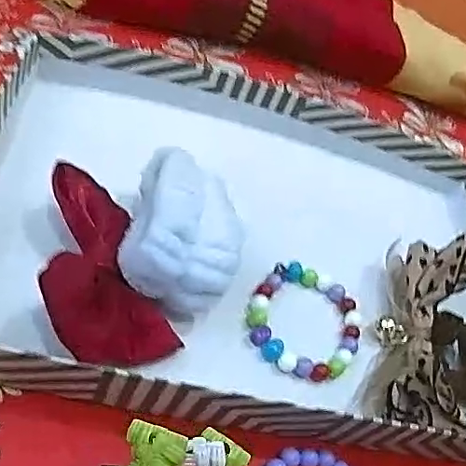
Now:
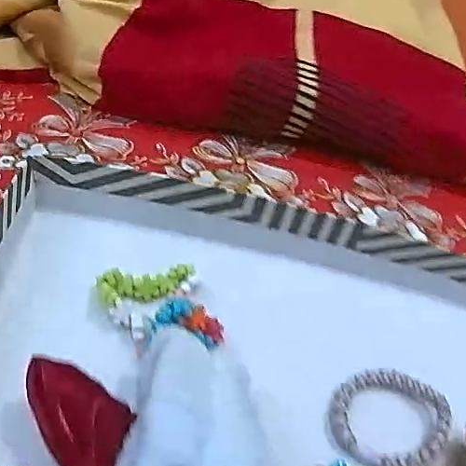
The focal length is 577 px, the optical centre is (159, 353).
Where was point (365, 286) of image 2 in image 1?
[307, 149]
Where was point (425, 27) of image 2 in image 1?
out of view
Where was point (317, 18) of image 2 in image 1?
out of view
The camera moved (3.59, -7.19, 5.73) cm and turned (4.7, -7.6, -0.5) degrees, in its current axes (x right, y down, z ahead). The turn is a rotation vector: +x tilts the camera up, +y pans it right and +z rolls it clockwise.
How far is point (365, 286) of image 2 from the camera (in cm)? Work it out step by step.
In image 1: (307, 149)
Lens distortion: too large to triangulate
Depth by eye ~ 30.7 cm
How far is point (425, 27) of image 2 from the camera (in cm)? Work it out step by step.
In image 1: out of view, so can't triangulate
Depth by eye ~ 36.8 cm
